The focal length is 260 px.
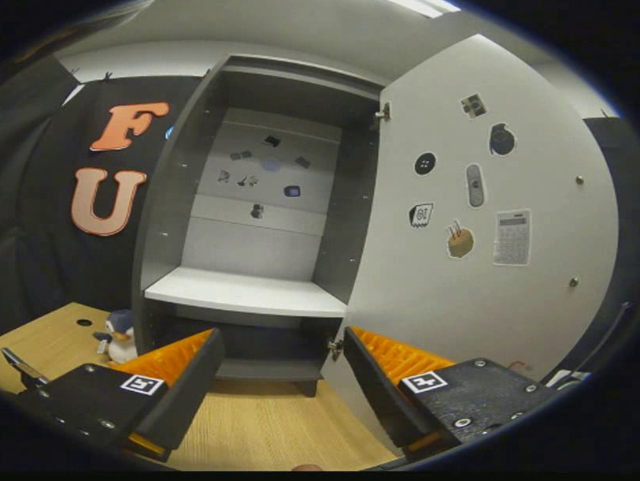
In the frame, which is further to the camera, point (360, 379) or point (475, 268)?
point (475, 268)

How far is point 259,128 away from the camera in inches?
26.68

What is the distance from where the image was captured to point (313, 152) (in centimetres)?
74.3

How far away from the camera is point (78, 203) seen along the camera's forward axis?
0.614 metres

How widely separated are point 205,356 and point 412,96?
0.489 m

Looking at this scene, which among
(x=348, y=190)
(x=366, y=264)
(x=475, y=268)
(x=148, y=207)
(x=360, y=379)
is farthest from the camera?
(x=348, y=190)

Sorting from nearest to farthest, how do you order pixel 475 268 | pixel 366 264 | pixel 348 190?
pixel 475 268, pixel 366 264, pixel 348 190

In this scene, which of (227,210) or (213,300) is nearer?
(213,300)

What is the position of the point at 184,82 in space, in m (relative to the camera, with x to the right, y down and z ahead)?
(-0.534, -0.761, 0.735)

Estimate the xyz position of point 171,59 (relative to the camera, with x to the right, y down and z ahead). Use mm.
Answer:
(-696, -1050, 769)

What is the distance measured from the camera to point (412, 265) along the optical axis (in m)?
0.321

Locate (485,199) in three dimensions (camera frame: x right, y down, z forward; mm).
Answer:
(174, -45, 216)

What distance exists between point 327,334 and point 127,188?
34.19 inches

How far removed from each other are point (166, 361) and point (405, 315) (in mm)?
294

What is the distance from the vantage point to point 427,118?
1.042 feet

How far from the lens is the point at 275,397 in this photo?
1.684ft

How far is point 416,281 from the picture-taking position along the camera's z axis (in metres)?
0.307

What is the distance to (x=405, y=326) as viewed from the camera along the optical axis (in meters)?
0.306

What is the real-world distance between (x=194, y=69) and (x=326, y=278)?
4.029 ft

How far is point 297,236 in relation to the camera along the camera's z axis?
748 mm

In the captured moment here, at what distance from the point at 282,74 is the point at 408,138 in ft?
1.091

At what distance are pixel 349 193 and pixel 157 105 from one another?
0.859m

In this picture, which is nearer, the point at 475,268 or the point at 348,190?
the point at 475,268
